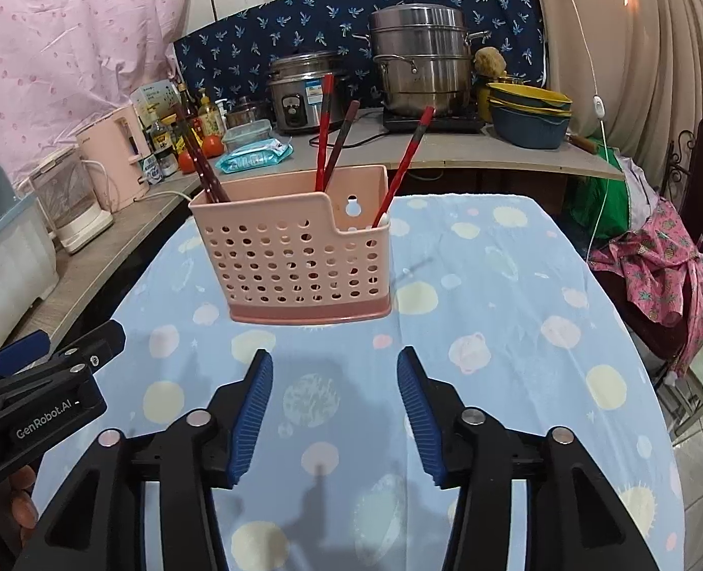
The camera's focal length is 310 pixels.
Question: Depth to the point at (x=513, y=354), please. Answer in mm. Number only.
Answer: 271

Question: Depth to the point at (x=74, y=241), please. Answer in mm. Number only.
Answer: 472

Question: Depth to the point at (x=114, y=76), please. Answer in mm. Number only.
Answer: 666

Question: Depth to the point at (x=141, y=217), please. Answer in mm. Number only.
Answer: 539

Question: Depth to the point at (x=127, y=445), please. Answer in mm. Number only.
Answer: 59

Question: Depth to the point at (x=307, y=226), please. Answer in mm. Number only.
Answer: 266

